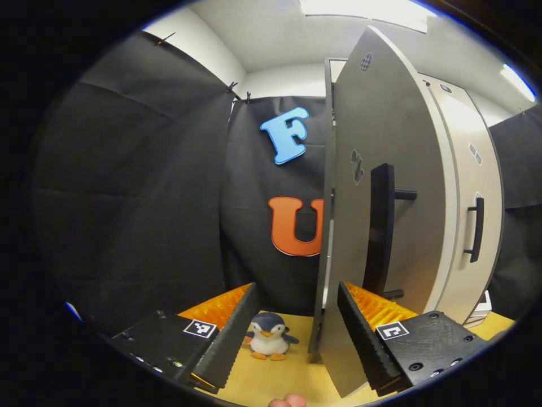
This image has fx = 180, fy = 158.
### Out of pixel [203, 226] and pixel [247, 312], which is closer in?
pixel [247, 312]

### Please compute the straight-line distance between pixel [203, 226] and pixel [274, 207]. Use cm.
36.1

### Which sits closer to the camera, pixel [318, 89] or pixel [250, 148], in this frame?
pixel [250, 148]

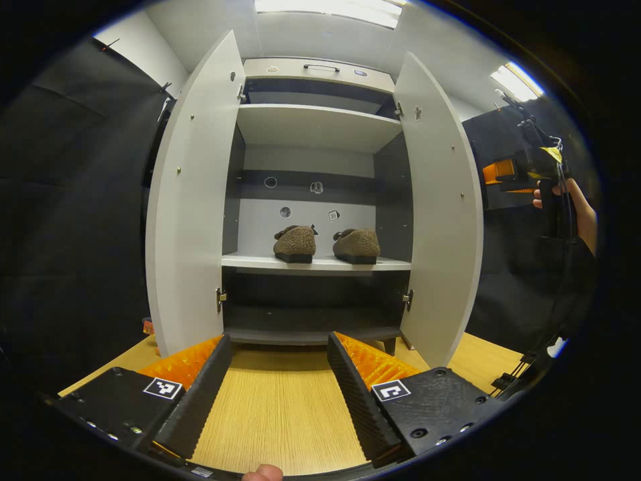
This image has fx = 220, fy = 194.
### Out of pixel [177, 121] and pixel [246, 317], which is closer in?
pixel [177, 121]

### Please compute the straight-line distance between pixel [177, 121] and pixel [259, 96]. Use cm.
58.8

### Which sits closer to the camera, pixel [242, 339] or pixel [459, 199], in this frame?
pixel [459, 199]

